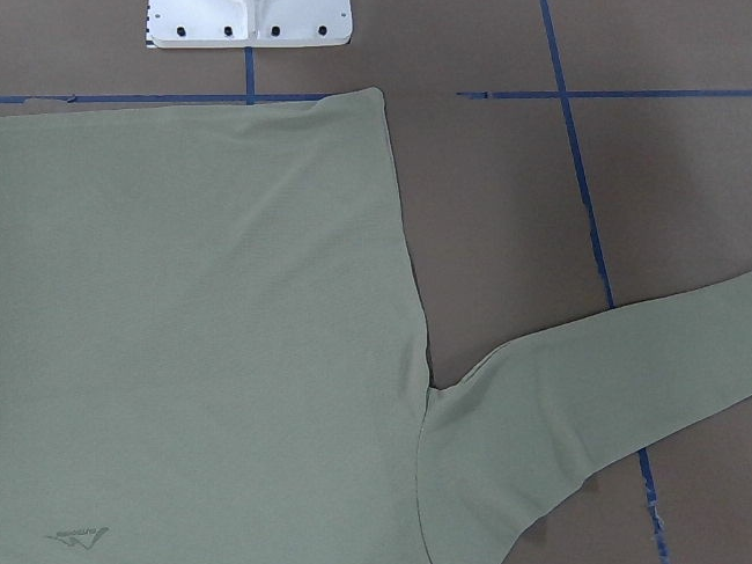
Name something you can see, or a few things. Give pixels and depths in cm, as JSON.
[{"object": "olive green long-sleeve shirt", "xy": [199, 430], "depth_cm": 81.4}]
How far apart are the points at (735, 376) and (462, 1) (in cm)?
58.7
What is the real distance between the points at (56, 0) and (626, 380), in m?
0.854
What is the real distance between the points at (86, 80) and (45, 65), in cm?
5.6
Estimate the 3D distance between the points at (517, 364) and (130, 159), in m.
0.506
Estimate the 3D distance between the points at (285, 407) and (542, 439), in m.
0.268
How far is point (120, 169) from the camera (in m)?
0.939
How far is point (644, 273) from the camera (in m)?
0.922
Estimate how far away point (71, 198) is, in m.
0.924
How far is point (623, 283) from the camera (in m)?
0.916
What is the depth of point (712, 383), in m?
0.859
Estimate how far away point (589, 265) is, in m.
0.921
